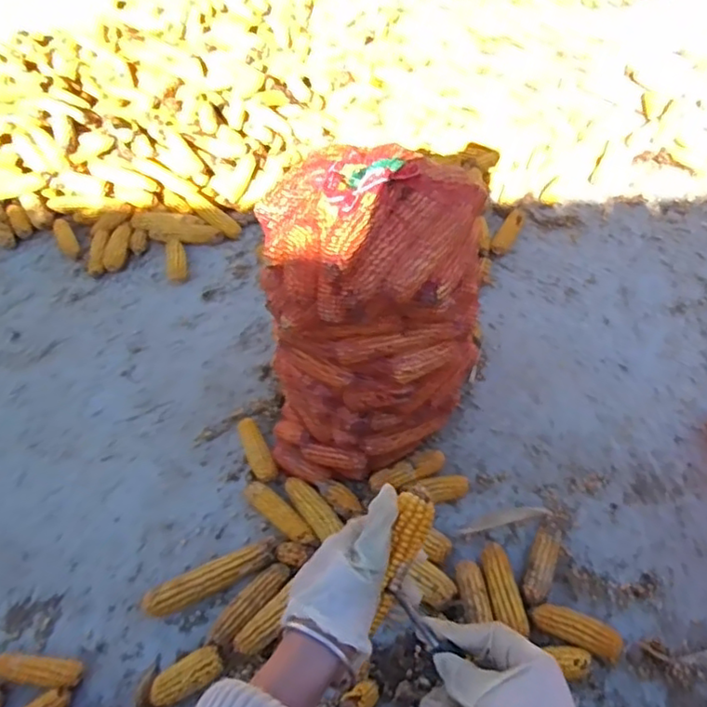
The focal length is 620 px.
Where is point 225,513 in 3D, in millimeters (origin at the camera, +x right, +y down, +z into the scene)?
(-215, 281, 1134)

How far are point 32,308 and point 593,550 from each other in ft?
4.543

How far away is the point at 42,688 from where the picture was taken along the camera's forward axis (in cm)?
97.0

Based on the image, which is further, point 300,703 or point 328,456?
point 328,456

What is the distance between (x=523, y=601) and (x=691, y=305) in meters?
0.818

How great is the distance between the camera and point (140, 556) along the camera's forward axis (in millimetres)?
1110

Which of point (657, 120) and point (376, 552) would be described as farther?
point (657, 120)

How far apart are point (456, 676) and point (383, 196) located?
596mm

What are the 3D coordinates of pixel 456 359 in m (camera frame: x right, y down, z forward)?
(0.168, 0.009, 0.974)

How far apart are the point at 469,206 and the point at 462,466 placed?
1.620ft

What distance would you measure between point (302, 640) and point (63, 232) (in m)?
1.609

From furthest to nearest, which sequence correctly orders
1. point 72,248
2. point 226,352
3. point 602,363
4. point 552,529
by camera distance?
point 72,248 > point 226,352 > point 602,363 > point 552,529

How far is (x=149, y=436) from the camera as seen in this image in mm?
1290

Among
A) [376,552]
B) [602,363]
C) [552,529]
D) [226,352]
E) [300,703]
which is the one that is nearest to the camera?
[300,703]

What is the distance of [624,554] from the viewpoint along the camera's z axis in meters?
0.986

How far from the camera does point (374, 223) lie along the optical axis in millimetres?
821

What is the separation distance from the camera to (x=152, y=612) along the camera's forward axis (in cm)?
100.4

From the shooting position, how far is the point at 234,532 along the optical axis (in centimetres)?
111.0

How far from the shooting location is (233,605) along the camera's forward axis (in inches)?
39.03

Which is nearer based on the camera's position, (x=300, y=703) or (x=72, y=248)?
(x=300, y=703)

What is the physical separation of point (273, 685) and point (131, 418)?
3.269 feet

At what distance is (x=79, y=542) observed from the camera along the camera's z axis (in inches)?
45.25

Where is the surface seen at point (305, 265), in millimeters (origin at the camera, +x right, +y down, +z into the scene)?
(-56, -114, 818)
